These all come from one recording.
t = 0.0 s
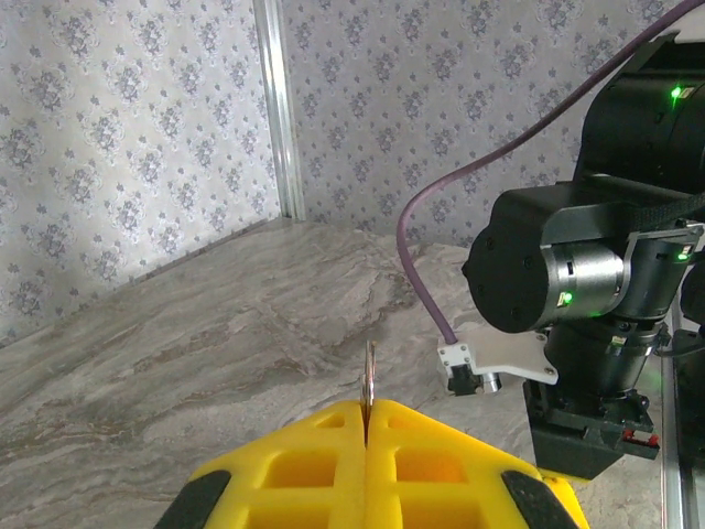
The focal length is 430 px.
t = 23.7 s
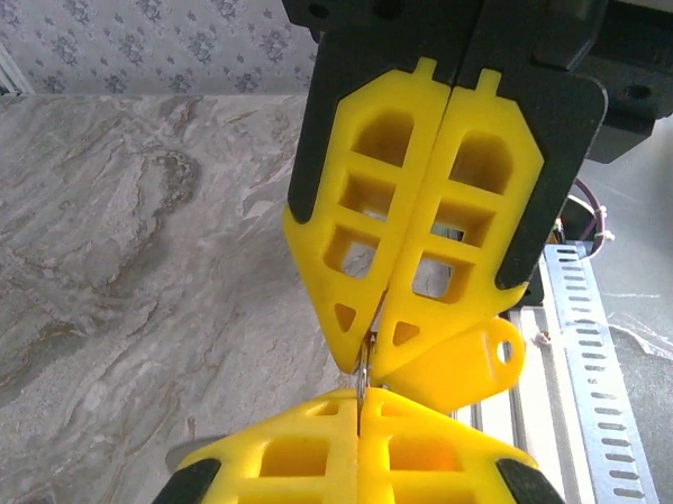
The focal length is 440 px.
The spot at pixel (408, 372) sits 106 millimetres from the camera.
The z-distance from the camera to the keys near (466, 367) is 107 millimetres.
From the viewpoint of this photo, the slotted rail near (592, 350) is 348 millimetres away.
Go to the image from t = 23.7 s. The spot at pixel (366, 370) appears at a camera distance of 95 millimetres.
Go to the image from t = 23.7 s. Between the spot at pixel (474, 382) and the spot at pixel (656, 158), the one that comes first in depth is the spot at pixel (474, 382).
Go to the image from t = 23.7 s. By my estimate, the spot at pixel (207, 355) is 377 millimetres from the camera.
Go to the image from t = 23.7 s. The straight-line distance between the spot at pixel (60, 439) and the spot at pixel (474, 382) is 358 millimetres.
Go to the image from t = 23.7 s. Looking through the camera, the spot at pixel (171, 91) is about 749 millimetres away.
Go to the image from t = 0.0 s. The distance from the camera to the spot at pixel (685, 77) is 200 millimetres.
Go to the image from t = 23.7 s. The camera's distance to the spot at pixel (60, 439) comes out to 343 millimetres.
